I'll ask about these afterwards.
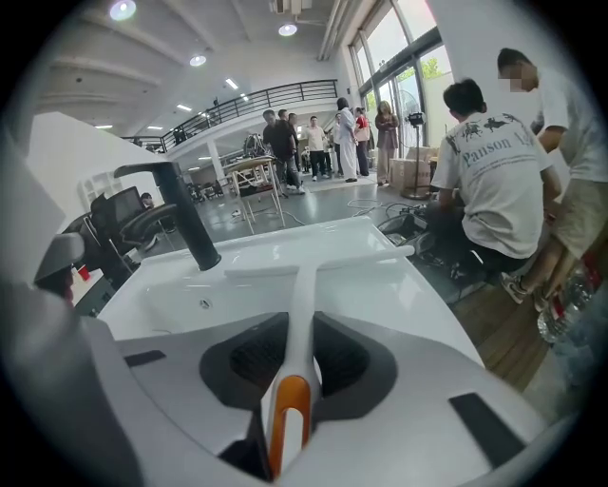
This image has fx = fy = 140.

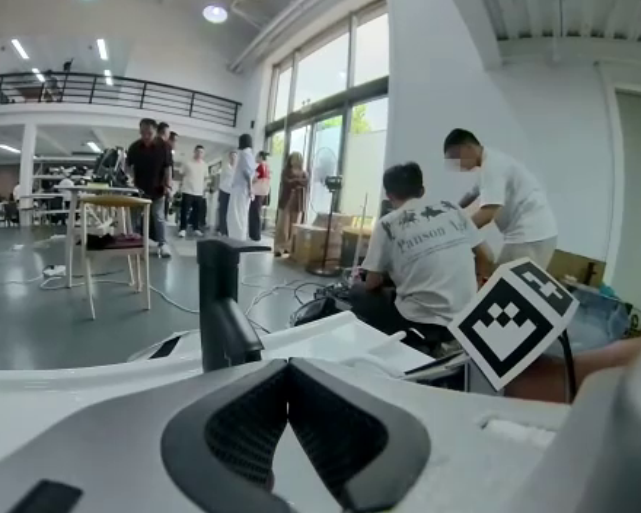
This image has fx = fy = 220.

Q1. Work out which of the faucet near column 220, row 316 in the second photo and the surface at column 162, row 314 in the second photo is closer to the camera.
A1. The faucet near column 220, row 316 in the second photo.

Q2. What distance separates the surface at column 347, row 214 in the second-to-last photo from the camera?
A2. Around 1.50 m.

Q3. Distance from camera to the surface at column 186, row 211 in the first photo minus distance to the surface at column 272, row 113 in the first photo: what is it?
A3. Around -1.65 m.

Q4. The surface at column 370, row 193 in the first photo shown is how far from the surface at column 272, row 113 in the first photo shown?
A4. Around 2.04 m.

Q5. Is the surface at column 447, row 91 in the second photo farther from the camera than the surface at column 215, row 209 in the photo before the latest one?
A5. No.

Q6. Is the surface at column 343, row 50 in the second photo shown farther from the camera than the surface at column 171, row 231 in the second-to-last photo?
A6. Yes.

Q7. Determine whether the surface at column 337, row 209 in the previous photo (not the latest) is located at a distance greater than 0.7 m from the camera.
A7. Yes.

